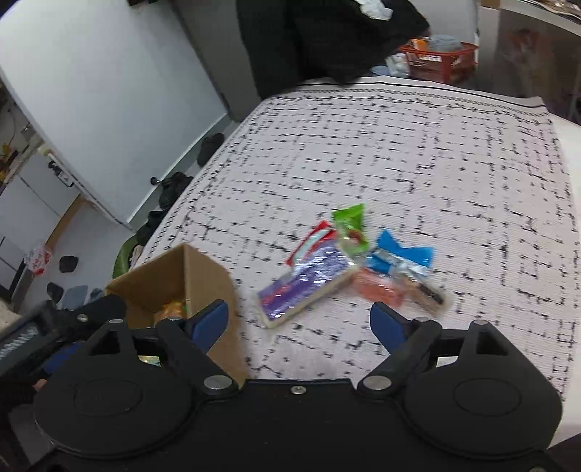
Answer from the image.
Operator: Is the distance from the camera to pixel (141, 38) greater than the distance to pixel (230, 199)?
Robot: Yes
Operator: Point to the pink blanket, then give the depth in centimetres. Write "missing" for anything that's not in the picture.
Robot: missing
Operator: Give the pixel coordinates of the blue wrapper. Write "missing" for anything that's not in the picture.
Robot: (399, 258)
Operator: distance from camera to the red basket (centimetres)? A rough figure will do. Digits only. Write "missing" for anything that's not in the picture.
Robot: 42
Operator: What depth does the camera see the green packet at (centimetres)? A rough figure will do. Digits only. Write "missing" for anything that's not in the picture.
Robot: 30
